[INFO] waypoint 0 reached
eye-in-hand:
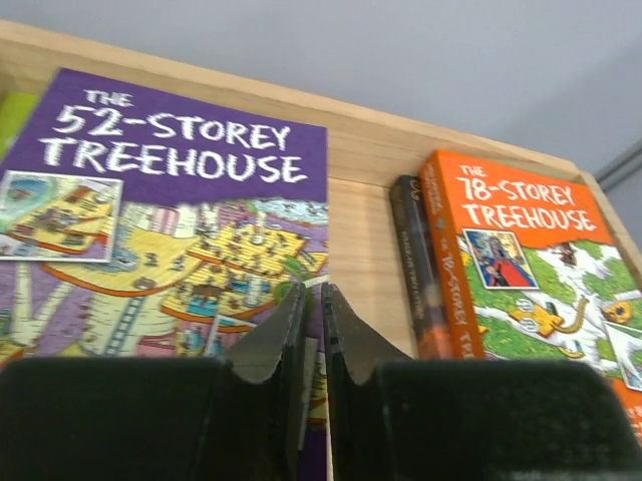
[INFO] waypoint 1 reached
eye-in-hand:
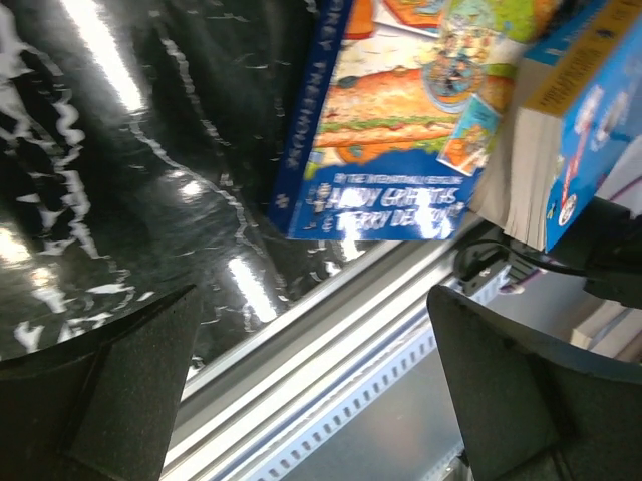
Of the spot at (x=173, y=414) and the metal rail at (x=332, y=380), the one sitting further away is the metal rail at (x=332, y=380).
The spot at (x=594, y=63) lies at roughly 18.3 centimeters from the camera.
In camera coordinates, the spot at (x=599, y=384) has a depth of 6.2 centimeters.
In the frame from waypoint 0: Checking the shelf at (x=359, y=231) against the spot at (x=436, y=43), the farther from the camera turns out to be the spot at (x=436, y=43).
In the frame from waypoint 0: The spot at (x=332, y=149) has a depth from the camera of 24.9 centimeters.
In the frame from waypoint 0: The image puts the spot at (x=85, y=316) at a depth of 12.5 centimeters.
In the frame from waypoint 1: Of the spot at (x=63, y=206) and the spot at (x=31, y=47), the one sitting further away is the spot at (x=63, y=206).
